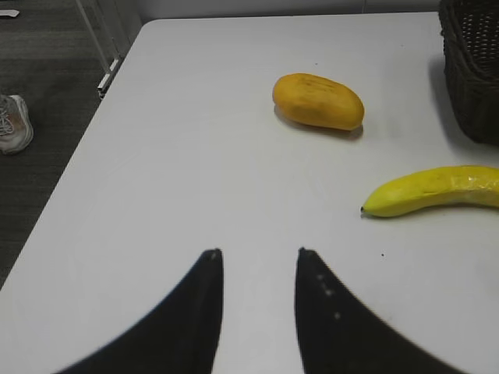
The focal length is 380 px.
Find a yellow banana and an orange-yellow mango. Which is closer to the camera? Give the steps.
Yellow banana: pixel (433, 190), depth ≈ 35.1 cm
Orange-yellow mango: pixel (319, 101), depth ≈ 41.4 cm
Comparison: 35.1 < 41.4
Closer: yellow banana
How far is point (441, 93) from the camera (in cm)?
47.3
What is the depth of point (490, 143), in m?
0.420
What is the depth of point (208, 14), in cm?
62.2
